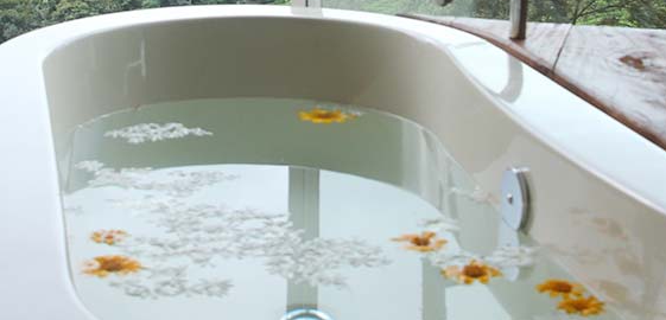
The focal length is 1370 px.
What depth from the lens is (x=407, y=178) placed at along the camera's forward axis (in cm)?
247

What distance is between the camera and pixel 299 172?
253 centimetres

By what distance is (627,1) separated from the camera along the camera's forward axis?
9.71 feet

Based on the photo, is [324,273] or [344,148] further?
[344,148]

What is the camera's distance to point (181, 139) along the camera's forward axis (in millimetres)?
2727

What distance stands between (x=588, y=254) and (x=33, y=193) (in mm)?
743

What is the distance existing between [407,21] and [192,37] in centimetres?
47

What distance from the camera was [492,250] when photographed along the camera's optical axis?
2061 mm

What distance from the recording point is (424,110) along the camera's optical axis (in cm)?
275

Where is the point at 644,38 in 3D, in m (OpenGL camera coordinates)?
(0.61, 0.24, -2.64)

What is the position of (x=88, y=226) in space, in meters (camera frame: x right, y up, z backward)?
(-0.39, -0.11, -2.22)

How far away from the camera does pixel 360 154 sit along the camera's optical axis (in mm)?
2620

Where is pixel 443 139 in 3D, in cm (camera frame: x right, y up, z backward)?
(21, 4, -262)

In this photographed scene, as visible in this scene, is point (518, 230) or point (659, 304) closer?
point (659, 304)

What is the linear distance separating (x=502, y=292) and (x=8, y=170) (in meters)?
0.69

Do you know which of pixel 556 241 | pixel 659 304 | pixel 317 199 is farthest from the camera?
pixel 317 199

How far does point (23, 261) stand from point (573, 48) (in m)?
1.43

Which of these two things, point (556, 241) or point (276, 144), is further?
point (276, 144)

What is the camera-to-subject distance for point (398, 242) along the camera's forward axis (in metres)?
2.13

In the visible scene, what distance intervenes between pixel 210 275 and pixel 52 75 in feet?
2.45

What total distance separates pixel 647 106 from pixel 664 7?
0.90 meters

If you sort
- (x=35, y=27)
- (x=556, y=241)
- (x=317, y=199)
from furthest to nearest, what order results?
1. (x=35, y=27)
2. (x=317, y=199)
3. (x=556, y=241)

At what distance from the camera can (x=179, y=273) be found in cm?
202
